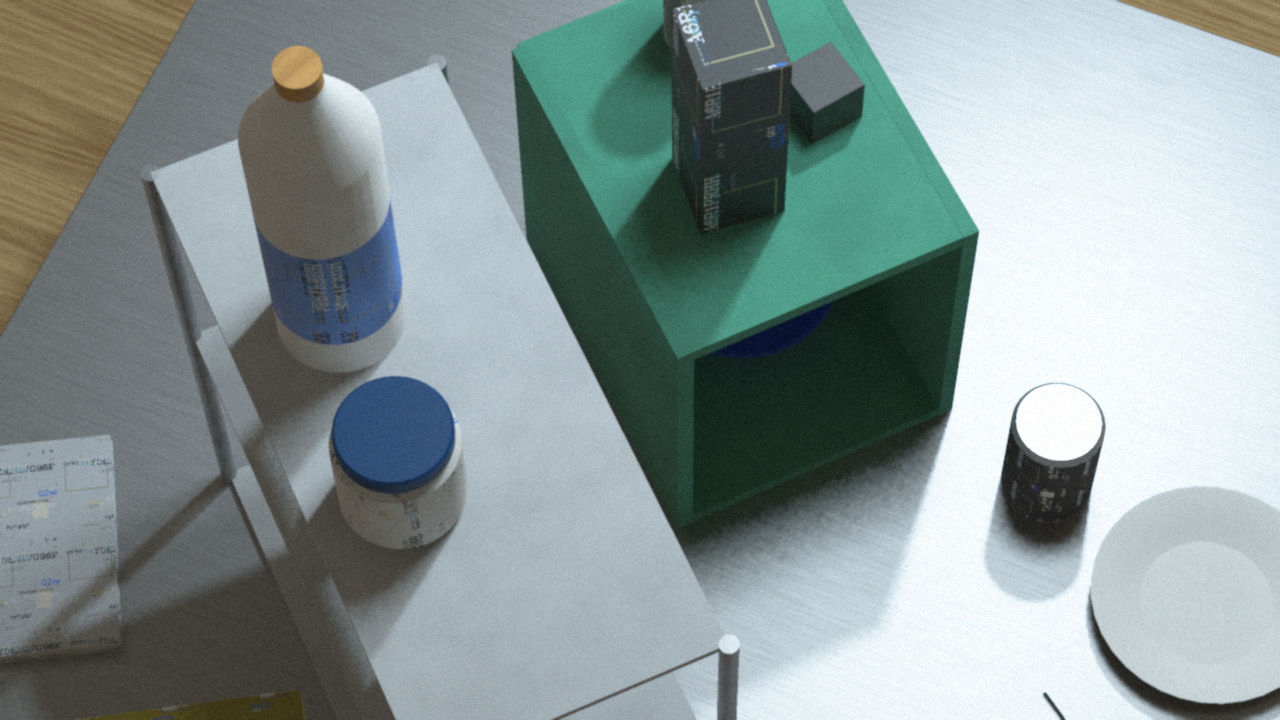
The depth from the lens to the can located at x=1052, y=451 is 8.9 ft.
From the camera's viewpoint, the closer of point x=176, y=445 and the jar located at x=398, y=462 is the jar located at x=398, y=462.
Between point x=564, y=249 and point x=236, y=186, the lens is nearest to point x=236, y=186.
